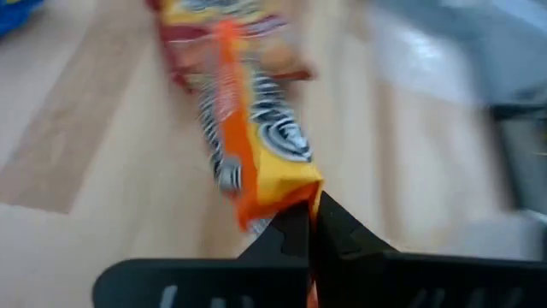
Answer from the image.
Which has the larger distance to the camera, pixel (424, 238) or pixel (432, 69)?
pixel (432, 69)
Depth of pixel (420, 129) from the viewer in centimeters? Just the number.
37.1
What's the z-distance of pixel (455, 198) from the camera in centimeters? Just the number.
34.6
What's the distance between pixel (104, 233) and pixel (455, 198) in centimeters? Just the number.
37.7
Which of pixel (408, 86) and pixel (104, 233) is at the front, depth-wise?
pixel (104, 233)
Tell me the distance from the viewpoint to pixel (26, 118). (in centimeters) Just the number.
20.2
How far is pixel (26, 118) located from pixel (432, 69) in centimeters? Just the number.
48.4
